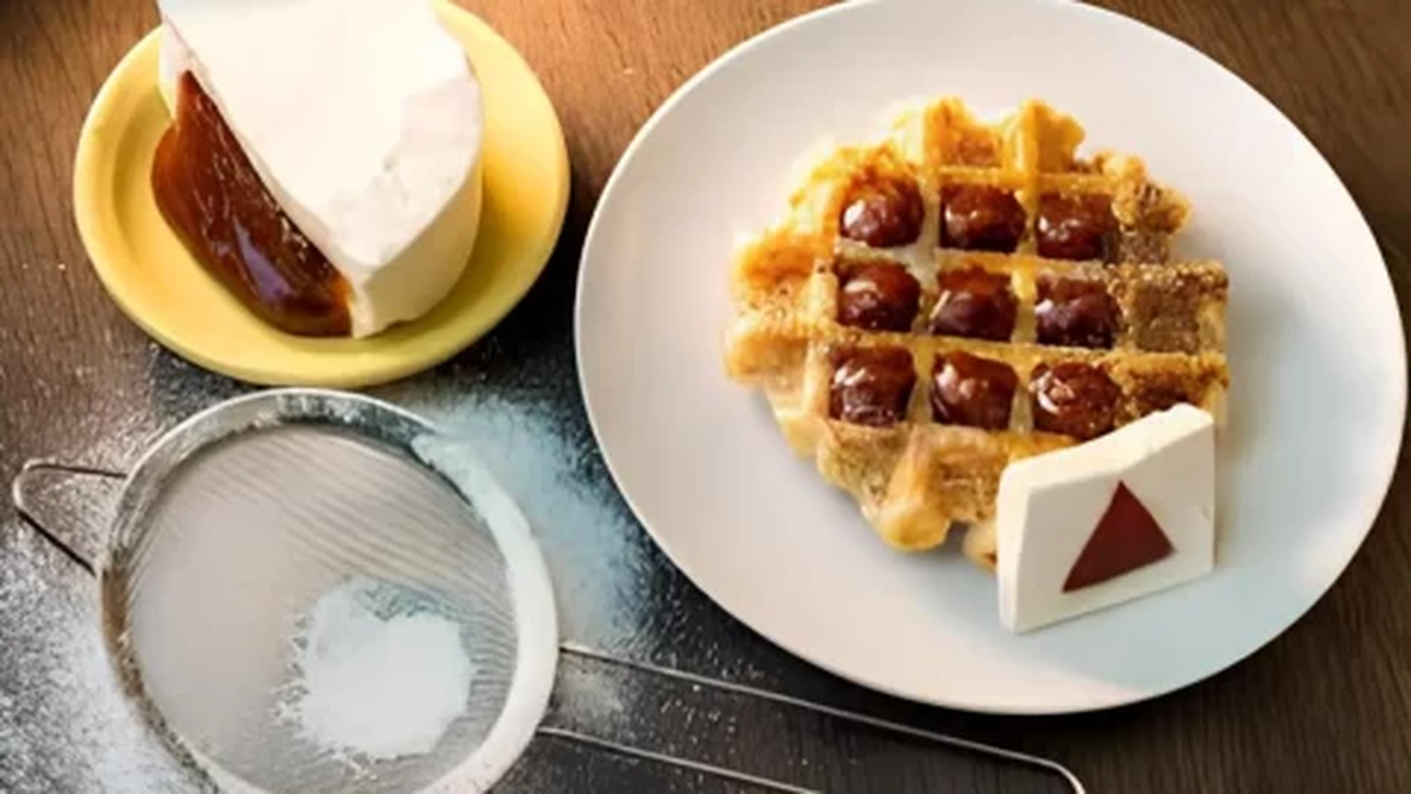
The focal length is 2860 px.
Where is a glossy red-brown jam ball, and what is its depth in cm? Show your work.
Location: (880, 298)
Edge pixels: (839, 301), (918, 295)
Size in the image = √((918 − 839)² + (301 − 295)²) = 79 px
Real size ≈ 1.8 cm
Depth = focal length × real size / size in the image = 2860 × 1.8 / 79 = 65.2 cm
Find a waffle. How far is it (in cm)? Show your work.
Location: (968, 310)
Edge pixels: (727, 369), (1215, 263)
Size in the image = √((1215 − 727)² + (369 − 263)²) = 499 px
Real size ≈ 11.5 cm
Depth = focal length × real size / size in the image = 2860 × 11.5 / 499 = 65.9 cm
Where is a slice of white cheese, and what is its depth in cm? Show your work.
Location: (1080, 507)
Edge pixels: (1000, 583), (1212, 445)
Size in the image = √((1212 − 1000)² + (583 − 445)²) = 253 px
Real size ≈ 5.6 cm
Depth = focal length × real size / size in the image = 2860 × 5.6 / 253 = 63.3 cm
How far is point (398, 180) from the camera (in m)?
0.655
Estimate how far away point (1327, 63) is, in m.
0.744
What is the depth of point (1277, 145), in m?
0.701
